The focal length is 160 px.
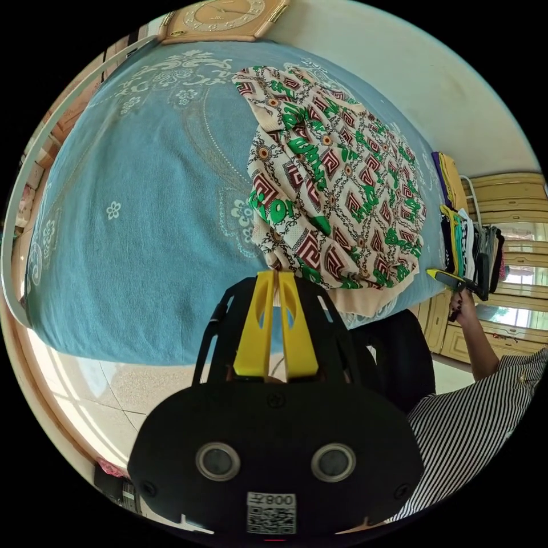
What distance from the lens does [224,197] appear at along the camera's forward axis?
0.177m

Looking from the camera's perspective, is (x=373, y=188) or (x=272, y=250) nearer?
(x=272, y=250)

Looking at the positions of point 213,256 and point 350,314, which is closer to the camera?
point 213,256

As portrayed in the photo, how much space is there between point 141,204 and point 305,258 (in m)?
0.212

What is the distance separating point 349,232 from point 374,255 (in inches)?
2.31

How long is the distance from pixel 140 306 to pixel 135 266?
0.047m

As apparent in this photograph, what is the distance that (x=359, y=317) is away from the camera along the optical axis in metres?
0.261

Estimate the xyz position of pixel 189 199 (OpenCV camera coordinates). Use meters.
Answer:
(-0.104, -0.095, 0.161)

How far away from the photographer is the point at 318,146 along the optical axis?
0.204 metres

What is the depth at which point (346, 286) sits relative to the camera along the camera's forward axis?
0.714 feet

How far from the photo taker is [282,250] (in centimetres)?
18.7

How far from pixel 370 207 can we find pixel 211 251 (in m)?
0.300

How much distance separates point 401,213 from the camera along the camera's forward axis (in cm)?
31.2

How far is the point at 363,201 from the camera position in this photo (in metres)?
0.258

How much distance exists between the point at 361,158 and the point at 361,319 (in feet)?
1.098

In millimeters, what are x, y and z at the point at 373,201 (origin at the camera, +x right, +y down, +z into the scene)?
(198, -157, 270)

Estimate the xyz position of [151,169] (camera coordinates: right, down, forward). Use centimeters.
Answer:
(-16.1, -14.0, 13.7)

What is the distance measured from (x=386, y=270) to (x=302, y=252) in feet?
0.608

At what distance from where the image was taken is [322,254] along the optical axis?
0.622ft

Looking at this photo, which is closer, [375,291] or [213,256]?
[213,256]

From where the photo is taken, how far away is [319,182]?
214mm
